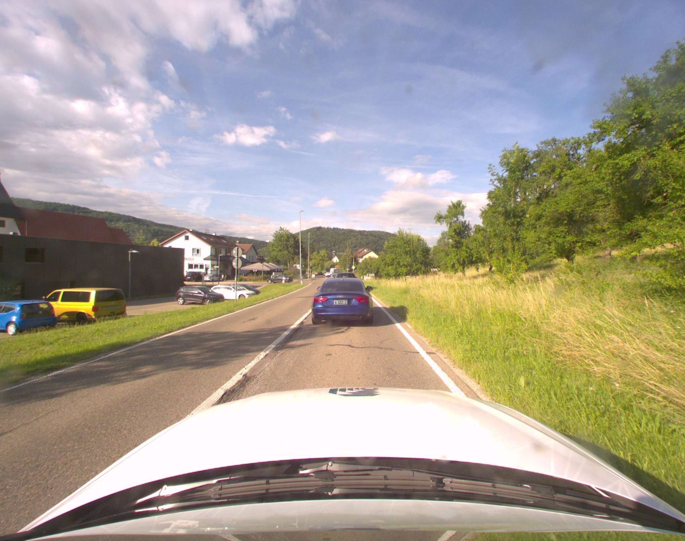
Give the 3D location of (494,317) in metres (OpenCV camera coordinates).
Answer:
(3.90, 1.20, 7.68)

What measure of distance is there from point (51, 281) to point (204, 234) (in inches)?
1783

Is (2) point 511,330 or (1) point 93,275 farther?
(1) point 93,275

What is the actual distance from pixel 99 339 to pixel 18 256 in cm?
2417

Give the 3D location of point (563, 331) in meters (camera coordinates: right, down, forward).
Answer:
(3.62, 0.98, 4.88)

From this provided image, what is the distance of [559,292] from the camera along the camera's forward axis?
8557mm

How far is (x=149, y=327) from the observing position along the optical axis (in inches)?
397

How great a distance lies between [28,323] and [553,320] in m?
20.3

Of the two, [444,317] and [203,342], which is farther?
[444,317]

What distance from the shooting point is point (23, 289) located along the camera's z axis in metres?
24.5

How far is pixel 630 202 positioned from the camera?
12334 millimetres

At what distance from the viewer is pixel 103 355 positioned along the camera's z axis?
19.5ft

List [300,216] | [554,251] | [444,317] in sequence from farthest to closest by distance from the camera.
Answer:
[300,216], [554,251], [444,317]

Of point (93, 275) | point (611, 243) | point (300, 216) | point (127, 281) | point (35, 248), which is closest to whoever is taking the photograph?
point (611, 243)

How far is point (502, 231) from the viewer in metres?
13.7

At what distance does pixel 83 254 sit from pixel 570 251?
133ft

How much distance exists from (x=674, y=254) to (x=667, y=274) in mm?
425

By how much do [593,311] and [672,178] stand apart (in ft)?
12.6

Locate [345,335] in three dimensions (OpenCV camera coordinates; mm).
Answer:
(84, 1637, 7740)

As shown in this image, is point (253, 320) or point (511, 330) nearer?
point (511, 330)

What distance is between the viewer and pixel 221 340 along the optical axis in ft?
23.0

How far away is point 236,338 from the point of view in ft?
23.8

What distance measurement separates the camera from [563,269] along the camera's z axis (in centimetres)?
1021
